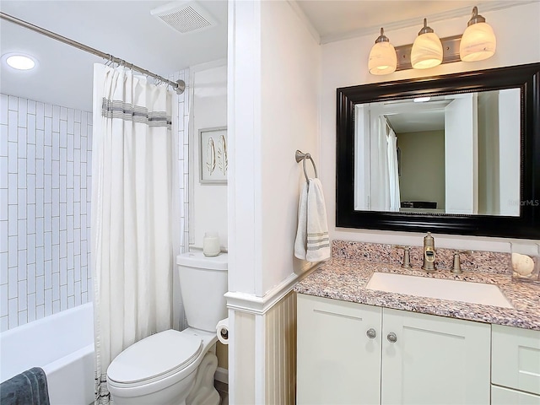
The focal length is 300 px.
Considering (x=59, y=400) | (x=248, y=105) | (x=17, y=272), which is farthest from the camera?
(x=17, y=272)

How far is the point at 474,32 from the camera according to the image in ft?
4.49

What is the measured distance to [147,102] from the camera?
1.91m

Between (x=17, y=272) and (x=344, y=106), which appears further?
(x=17, y=272)

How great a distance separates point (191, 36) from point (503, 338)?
6.66ft

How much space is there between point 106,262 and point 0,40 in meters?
1.34

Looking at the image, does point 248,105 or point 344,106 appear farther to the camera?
point 344,106

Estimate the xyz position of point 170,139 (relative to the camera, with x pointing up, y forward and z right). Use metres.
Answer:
(0.42, 2.04, -0.67)

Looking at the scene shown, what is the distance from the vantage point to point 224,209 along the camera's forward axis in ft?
6.75

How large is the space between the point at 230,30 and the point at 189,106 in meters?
1.03

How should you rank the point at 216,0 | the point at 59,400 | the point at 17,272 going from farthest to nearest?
1. the point at 17,272
2. the point at 59,400
3. the point at 216,0

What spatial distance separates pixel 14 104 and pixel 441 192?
2.94 metres

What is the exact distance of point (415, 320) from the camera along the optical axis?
1109 millimetres

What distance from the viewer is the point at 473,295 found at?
1.34 m

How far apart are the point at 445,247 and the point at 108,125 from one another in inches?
76.0

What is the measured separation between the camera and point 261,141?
1201 mm

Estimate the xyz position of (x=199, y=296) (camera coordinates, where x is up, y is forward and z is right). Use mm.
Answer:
(-578, 1862, -433)

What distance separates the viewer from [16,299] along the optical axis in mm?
2275

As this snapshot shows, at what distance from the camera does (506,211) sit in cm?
144

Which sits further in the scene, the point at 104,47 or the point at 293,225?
the point at 104,47

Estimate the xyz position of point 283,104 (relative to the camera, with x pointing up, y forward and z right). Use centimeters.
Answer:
(45, 138, 6)

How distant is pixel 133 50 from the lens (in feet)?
6.32

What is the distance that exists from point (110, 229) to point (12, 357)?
53.3 inches
